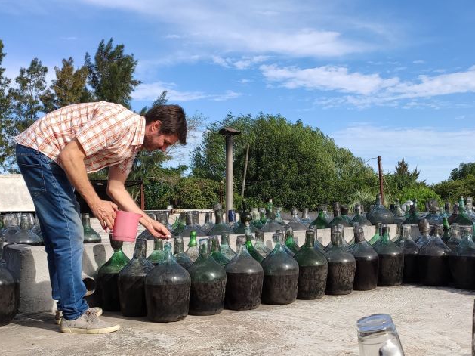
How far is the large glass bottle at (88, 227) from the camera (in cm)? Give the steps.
Endpoints: (87, 214), (90, 243)
Physical size ≈ 30.3 cm
Size in the image = √((90 − 87)² + (243 − 214)²) = 29 px
Focal length ≈ 580 px
Depth = focal length × physical size / size in the image = 580 × 30.3 / 29 = 606.0 cm
